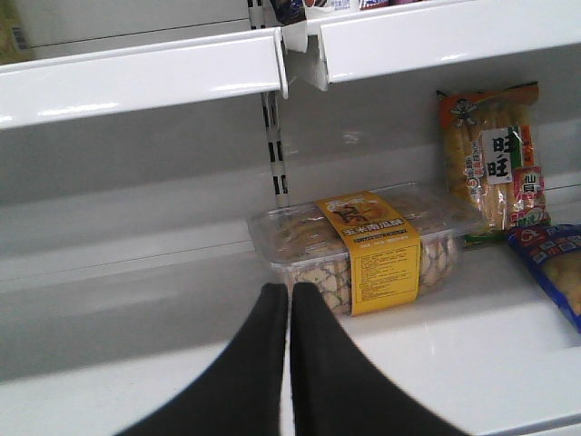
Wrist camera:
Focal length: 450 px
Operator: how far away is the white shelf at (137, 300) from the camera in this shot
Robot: It's roughly 57.5 cm from the lens.
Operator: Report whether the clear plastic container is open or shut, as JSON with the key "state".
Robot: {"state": "shut"}
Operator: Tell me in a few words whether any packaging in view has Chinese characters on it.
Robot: Yes, it does.
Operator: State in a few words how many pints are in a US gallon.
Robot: Eight pints
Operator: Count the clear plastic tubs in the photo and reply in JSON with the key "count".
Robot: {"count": 1}
